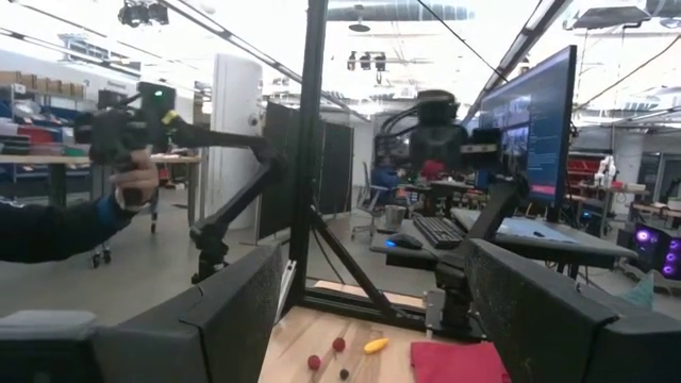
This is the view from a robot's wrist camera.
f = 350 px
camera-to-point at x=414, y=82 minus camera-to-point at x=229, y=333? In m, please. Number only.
4.86

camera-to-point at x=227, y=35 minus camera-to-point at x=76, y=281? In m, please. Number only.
1.64

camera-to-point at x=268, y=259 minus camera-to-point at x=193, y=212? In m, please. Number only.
-4.35

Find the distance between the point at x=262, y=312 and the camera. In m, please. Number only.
0.09

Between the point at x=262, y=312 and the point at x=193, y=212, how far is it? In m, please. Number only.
4.76

